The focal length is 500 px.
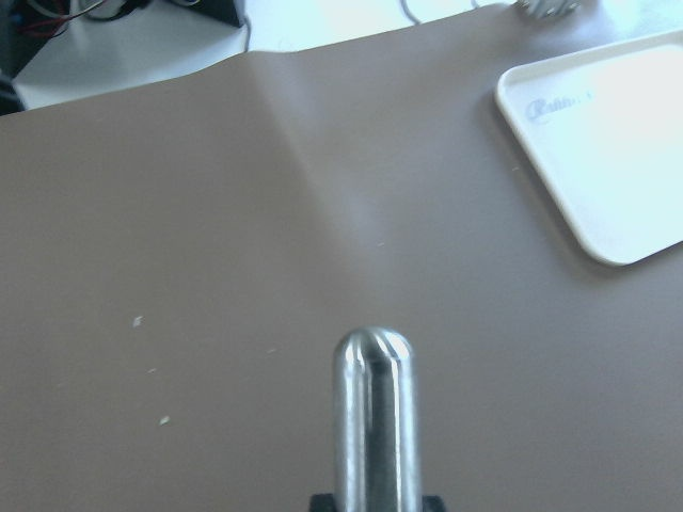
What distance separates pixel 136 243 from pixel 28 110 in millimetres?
150

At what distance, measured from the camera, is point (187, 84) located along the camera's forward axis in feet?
1.43

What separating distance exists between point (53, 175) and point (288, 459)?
276 mm

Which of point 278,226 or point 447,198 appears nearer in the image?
point 278,226

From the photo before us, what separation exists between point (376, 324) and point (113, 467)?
200 mm

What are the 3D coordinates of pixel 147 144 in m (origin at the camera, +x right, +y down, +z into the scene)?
(-0.159, -0.094, 0.406)

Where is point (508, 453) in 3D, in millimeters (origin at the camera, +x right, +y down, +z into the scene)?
(120, 140, 357)

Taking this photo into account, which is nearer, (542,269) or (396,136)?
(542,269)

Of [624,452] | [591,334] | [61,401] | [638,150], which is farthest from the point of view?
[638,150]

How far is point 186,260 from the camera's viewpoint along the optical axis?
1.224 ft

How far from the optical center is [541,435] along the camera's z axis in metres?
0.37

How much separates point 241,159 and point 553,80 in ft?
1.09

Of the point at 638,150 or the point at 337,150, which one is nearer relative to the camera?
the point at 337,150

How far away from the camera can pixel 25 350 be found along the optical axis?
330 mm

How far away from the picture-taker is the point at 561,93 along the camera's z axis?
1.665 feet

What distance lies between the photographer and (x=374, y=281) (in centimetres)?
39.3

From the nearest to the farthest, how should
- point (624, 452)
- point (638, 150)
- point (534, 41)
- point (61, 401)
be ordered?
point (61, 401) → point (624, 452) → point (638, 150) → point (534, 41)

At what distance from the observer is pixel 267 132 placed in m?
0.43

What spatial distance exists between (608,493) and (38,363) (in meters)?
0.41

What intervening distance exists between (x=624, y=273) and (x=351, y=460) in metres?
0.39

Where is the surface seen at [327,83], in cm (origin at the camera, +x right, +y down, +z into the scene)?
(-1.4, -16.4, 46.3)

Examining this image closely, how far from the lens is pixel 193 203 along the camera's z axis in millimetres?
392

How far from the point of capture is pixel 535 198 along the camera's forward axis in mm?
452
